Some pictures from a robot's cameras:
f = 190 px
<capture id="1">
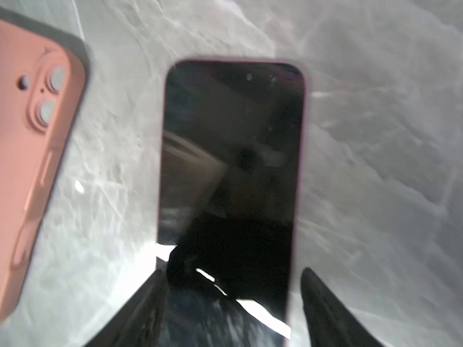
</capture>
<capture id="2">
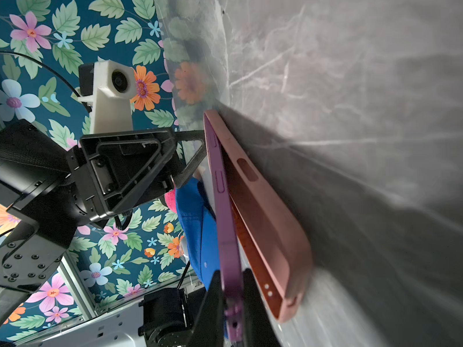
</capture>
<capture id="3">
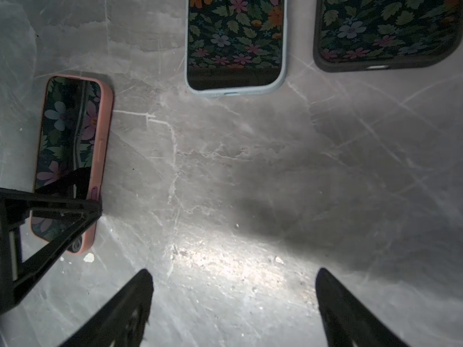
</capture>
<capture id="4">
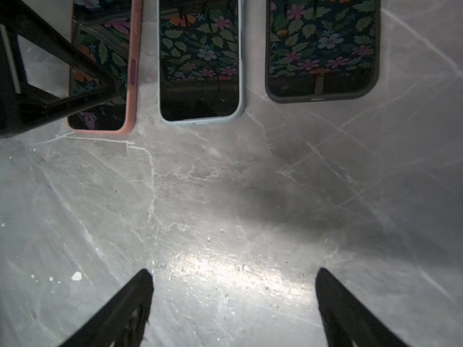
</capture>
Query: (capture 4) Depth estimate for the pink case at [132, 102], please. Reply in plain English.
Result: The camera is 17.8 centimetres from the pink case at [132, 102].
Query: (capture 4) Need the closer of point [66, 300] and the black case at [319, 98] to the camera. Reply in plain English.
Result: The black case at [319, 98] is the nearer one.
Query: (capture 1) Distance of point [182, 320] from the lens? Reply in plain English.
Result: 11.1 centimetres.
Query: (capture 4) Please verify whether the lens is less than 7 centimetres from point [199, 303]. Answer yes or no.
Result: No.
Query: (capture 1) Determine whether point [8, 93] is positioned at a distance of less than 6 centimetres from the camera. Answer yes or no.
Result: No.
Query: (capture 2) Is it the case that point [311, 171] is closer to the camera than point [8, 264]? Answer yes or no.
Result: Yes.
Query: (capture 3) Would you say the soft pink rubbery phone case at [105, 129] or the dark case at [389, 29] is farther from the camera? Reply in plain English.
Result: The soft pink rubbery phone case is more distant.
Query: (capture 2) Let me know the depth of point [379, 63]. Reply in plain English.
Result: I'd say 4.9 centimetres.
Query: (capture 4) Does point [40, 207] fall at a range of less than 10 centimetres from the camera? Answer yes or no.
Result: No.
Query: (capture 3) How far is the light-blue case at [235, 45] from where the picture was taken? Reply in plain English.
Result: Somewhere near 13.2 centimetres.
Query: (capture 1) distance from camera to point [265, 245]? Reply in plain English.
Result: Depth: 10.9 centimetres.
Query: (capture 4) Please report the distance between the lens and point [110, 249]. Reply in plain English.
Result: Point [110, 249] sits about 19.0 centimetres away.
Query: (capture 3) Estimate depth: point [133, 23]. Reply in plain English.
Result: Looks like 16.7 centimetres.
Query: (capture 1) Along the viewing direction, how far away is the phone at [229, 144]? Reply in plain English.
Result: It's roughly 10.5 centimetres from the lens.
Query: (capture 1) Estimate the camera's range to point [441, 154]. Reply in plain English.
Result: Maybe 10.6 centimetres.
